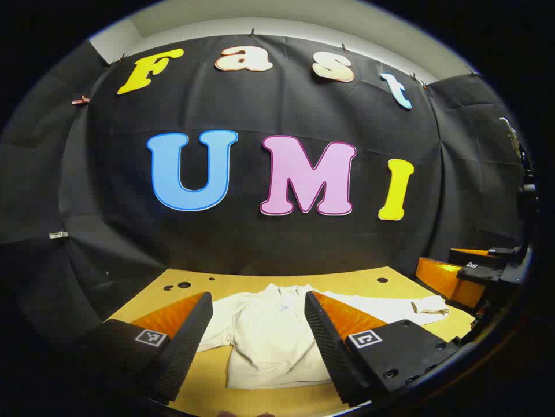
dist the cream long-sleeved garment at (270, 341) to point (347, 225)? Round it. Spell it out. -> Fifty-four centimetres.
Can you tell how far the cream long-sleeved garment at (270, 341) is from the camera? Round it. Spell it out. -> Thirty-four centimetres.
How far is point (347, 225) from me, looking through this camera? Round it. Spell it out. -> Sixty-nine centimetres.
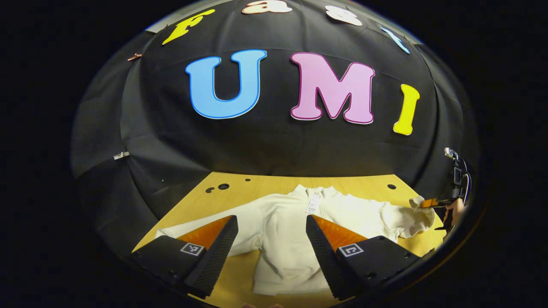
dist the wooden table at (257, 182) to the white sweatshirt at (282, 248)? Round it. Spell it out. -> Thirty-seven centimetres.
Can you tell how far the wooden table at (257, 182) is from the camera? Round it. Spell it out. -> Sixty centimetres.
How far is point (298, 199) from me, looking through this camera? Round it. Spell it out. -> Forty-seven centimetres.
